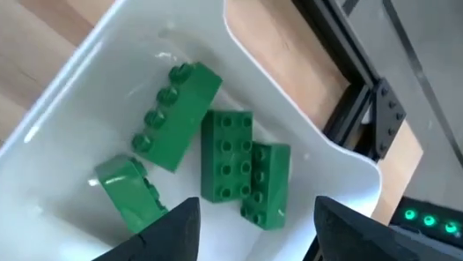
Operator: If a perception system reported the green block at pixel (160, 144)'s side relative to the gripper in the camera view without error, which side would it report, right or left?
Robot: left
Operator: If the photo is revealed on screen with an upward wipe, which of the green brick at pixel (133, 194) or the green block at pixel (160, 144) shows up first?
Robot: the green brick
